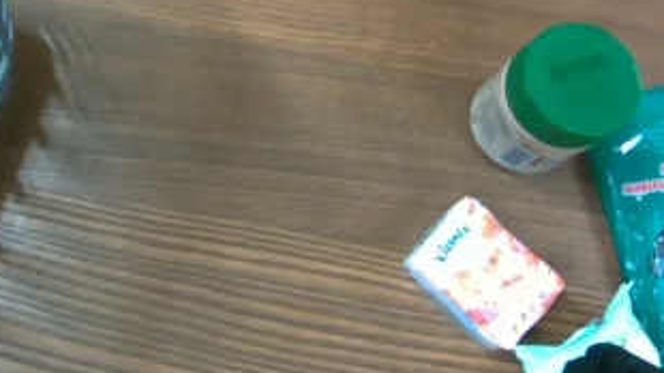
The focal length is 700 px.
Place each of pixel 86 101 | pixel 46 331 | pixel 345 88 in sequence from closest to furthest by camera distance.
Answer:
pixel 46 331 < pixel 86 101 < pixel 345 88

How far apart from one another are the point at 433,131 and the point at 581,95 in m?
0.100

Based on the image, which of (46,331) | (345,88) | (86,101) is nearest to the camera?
(46,331)

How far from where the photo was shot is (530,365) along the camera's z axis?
16.03 inches

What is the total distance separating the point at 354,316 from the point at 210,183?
0.386 ft

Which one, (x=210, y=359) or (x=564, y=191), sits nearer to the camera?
(x=210, y=359)

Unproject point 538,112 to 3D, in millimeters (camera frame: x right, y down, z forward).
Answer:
(108, -40, 381)

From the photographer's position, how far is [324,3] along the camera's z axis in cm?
46.9

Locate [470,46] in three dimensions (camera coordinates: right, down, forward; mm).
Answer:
(92, -95, 478)

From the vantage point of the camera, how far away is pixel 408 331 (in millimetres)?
428

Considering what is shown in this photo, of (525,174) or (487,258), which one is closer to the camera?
(487,258)

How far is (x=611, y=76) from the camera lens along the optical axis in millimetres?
392

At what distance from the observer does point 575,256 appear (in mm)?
455

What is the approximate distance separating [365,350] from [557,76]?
189 millimetres

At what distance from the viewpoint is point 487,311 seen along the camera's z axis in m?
0.411

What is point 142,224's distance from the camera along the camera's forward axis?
0.415 m

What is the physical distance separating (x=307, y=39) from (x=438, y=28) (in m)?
0.090

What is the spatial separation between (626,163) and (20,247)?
0.378 m

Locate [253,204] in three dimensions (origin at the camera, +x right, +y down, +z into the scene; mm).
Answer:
(-49, 11, 429)

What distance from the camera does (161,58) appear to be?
1.448 feet

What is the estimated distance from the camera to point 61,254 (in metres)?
0.403

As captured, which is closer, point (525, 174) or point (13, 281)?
point (13, 281)

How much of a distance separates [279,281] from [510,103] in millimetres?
168
